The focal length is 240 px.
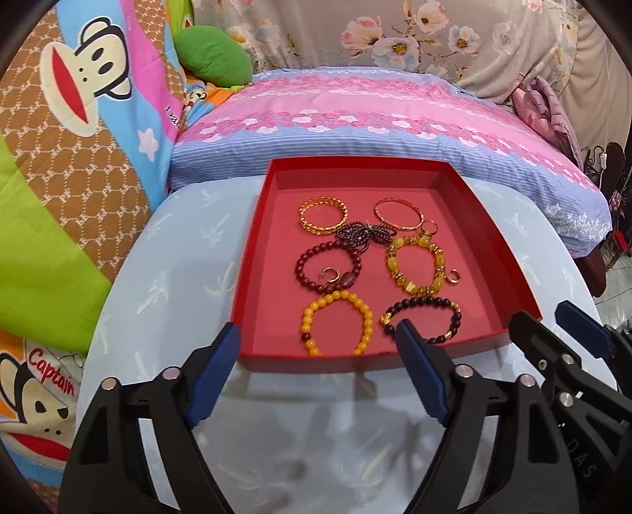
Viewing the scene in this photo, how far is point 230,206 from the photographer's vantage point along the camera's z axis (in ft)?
1.008

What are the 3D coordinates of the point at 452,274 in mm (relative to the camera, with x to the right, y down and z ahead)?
(140, 18, 221)

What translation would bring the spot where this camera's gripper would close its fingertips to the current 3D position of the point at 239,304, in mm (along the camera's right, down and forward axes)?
(-54, -1, 34)

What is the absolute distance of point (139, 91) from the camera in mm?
265

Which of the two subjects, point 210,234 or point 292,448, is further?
point 210,234

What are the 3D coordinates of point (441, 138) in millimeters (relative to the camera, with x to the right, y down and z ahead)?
(231, -217, 367)

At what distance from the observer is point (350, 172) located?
0.989ft

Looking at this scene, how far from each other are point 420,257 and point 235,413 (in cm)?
22.6

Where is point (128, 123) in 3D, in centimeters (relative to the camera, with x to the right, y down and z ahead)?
(-28.4, -20.2, 24.3)

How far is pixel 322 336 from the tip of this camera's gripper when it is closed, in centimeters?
6.6

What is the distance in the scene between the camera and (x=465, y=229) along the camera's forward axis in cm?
25.2

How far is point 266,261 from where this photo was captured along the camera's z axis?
24.2 centimetres

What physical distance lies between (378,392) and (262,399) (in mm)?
88

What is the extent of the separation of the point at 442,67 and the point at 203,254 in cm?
124.1

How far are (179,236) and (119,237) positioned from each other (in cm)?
9.3

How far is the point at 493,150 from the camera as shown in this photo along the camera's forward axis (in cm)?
37.2

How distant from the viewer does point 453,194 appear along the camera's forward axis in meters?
0.274

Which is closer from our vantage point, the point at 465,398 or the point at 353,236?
the point at 465,398

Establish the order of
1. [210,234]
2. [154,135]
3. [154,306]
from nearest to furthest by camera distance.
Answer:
[154,306]
[210,234]
[154,135]

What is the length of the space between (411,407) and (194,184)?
42.0cm

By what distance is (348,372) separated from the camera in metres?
0.168

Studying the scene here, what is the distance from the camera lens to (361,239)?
9.86 inches

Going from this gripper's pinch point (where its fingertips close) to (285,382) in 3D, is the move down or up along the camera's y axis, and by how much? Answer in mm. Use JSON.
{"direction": "down", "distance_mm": 61}

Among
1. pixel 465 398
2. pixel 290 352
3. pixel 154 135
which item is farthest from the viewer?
pixel 154 135

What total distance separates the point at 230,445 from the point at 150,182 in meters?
0.372

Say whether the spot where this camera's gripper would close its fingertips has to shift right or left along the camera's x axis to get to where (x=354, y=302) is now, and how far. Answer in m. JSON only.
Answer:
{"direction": "right", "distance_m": 0.033}

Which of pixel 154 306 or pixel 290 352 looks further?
pixel 154 306
